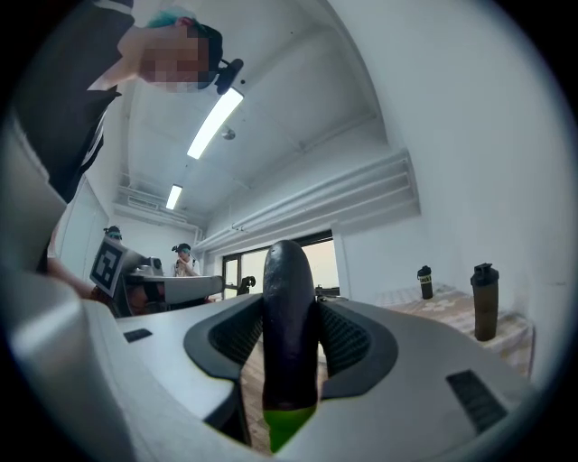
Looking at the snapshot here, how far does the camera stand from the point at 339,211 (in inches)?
68.15

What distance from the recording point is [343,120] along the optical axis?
1.764 metres

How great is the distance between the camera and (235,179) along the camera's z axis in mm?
2696

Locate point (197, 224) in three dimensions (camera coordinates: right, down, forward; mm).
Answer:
(-3067, -104, 4022)

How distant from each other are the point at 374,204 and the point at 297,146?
1.601m

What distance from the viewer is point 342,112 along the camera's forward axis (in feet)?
5.390

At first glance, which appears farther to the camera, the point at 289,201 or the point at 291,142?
the point at 291,142

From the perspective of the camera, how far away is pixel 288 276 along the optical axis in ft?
0.307

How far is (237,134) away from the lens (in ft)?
6.401

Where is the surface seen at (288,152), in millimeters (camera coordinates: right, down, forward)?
(-21, -1414, 2360)

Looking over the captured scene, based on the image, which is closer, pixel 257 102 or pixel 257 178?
pixel 257 102

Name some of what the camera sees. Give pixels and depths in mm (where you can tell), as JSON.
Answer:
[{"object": "eggplant", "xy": [290, 316], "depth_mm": 80}, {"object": "table", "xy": [447, 310]}]

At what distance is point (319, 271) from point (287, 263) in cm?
209.8

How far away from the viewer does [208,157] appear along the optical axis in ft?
7.362

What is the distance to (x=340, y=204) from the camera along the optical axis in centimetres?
174.3

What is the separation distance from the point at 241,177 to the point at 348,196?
7.561 feet

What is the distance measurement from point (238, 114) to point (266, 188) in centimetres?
137.8

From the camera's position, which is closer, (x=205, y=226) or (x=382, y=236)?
(x=382, y=236)
